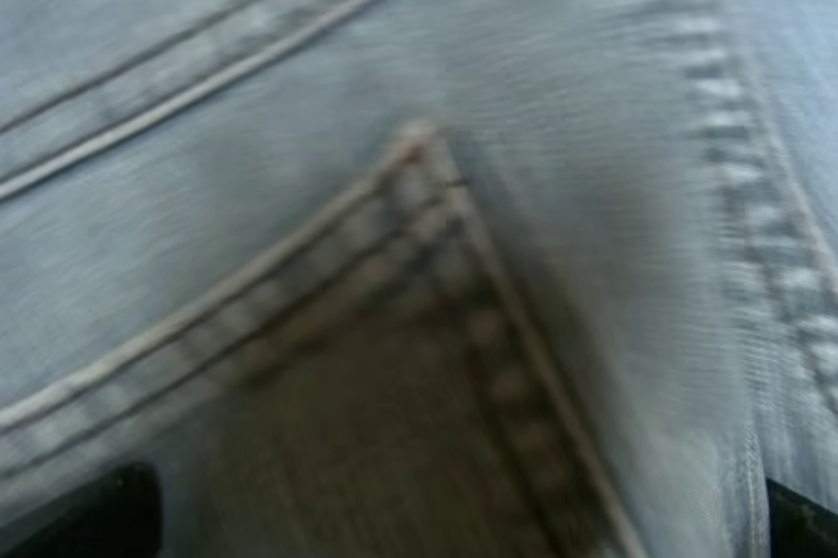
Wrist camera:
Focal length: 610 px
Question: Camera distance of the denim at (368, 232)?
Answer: 10.1 cm

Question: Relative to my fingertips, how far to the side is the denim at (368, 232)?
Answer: left: 1.2 cm

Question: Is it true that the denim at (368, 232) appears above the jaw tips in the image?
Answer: yes

